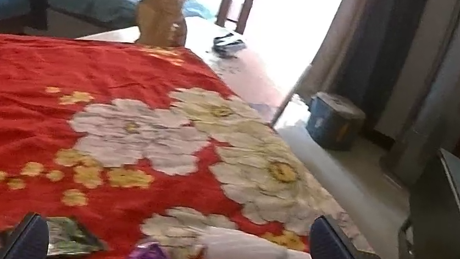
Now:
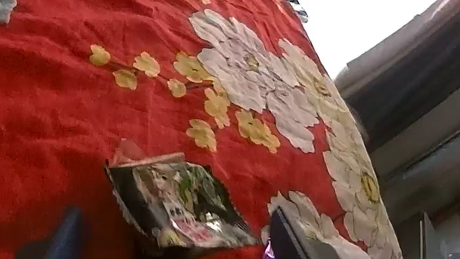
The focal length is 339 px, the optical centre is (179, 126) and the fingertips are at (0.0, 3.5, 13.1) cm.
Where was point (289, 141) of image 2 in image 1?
[165, 173]
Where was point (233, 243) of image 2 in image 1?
[79, 253]
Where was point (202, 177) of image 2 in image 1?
[64, 223]
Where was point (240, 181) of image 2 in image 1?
[110, 217]
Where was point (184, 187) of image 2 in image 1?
[51, 231]
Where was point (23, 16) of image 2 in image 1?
out of view
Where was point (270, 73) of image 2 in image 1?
[151, 128]
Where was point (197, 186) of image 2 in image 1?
[59, 229]
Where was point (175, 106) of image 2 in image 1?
[53, 187]
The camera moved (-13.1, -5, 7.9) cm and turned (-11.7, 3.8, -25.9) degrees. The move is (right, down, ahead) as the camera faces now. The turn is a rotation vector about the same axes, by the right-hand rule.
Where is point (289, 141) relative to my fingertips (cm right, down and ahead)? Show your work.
Match in image 1: (165, 173)
Lens distortion: small
Corrected for the turn = (165, 173) rotated by (11.7, -3.8, 25.9) degrees = (139, 90)
Parallax in x = 139 - 289 = -150 px
Pixels from centre = 139 - 179 = -40 px
Depth = (focal length * move right - pixels from centre * move ahead) / parallax = (339 * (-13.1) - (-40) * 7.9) / (-150) = (-4440.9 - (-316)) / (-150) = -4124.9 / (-150) = 27.5 cm
Right of the camera ≈ 9.3 cm
Down from the camera ≈ 1.2 cm
From the fingertips = (right, down, depth) - fingertips = (9.3, 1.2, 27.5) - (0.0, 3.5, 13.1) = (9.3, -2.3, 14.4) cm
If I closed now, would that point be between the fingertips? no
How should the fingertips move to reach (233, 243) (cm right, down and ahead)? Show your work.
Match in image 1: (79, 253)
Lens distortion: too large to triangulate
Depth by eye ≈ 13.8 cm
Right of the camera ≈ 2.3 cm
Down from the camera ≈ 5.0 cm
From the fingertips = (right, down, depth) - fingertips = (2.3, 5.0, 13.8) - (0.0, 3.5, 13.1) = (2.3, 1.5, 0.7) cm
If I closed now, would that point be between the fingertips? maybe
